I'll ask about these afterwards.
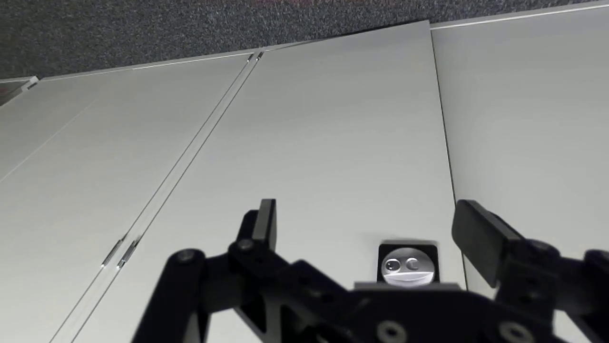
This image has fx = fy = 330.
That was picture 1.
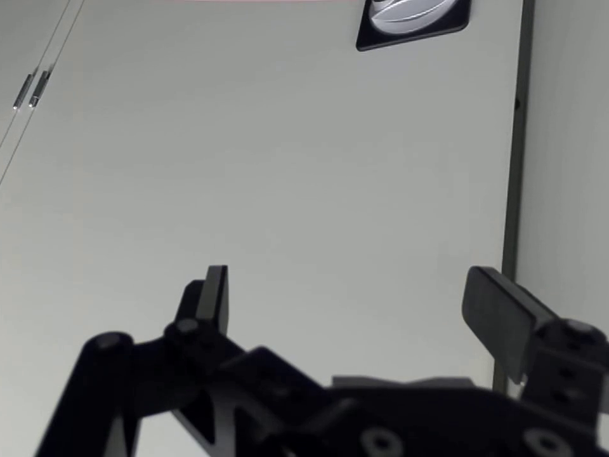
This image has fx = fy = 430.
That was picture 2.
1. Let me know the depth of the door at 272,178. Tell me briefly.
It's roughly 15.0 inches from the lens.
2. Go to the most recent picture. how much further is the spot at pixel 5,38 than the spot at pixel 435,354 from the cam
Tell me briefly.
Roughly 18.2 inches.
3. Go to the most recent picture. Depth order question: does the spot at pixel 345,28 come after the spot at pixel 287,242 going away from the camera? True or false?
true
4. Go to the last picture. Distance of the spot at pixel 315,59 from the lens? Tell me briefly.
The spot at pixel 315,59 sits about 16.1 inches away.
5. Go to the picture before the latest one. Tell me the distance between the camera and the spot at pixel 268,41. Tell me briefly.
Roughly 53.2 inches from the viewpoint.
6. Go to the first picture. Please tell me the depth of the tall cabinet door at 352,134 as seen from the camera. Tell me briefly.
30.4 inches.
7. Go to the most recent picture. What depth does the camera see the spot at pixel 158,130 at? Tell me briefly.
The spot at pixel 158,130 sits about 18.6 inches away.
